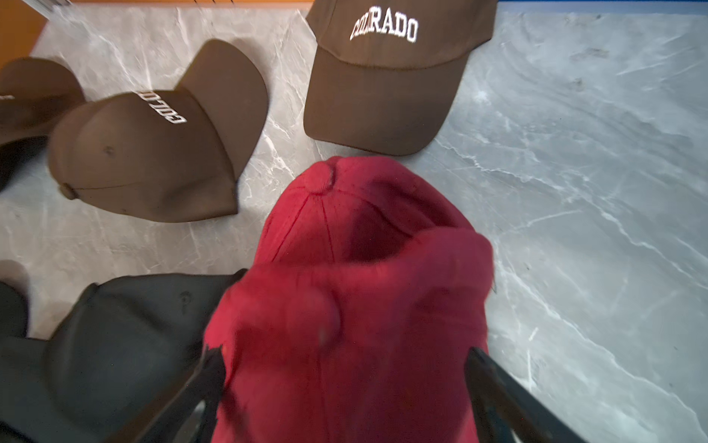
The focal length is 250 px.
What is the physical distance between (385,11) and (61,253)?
479mm

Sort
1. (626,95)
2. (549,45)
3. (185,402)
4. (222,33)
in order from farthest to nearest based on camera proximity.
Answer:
1. (222,33)
2. (549,45)
3. (626,95)
4. (185,402)

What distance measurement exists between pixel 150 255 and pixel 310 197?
0.283 meters

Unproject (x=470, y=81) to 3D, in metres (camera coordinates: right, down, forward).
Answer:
(0.119, -0.134, 0.264)

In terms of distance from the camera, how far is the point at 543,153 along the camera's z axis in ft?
0.779

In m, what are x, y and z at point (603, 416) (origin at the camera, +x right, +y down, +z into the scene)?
(0.180, 0.131, 0.193)

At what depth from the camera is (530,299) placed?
216mm

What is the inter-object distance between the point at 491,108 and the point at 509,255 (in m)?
0.134

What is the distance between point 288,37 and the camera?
1.058ft

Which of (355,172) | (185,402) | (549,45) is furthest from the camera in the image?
(549,45)

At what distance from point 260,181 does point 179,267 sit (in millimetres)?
131

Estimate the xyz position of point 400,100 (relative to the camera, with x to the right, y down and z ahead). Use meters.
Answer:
(0.044, -0.109, 0.244)

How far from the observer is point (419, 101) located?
249mm

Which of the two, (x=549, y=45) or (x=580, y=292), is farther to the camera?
(x=549, y=45)

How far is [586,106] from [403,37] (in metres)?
0.178

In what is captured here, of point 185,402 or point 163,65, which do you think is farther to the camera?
point 163,65

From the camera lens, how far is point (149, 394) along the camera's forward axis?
17.0cm

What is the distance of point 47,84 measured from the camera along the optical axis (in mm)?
359

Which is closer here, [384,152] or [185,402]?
[185,402]

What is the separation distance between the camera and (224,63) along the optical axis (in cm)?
28.8

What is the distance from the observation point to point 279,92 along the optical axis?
30.7 cm

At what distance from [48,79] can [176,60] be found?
214mm

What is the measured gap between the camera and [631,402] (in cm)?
19.2
